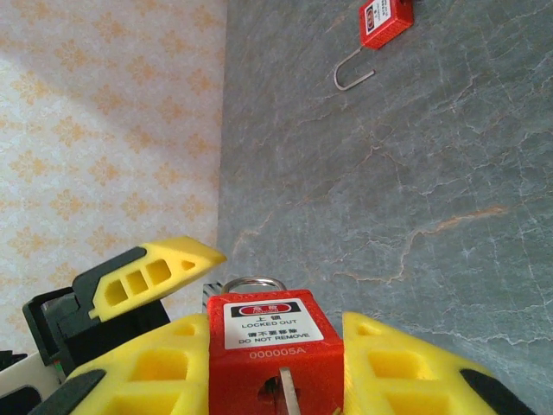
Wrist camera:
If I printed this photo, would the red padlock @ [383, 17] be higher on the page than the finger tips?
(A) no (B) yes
B
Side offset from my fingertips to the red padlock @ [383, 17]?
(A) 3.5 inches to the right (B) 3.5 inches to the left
A
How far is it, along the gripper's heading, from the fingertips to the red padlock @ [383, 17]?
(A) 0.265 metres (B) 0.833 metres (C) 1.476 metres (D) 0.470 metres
A
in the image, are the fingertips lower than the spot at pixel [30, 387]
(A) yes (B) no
B
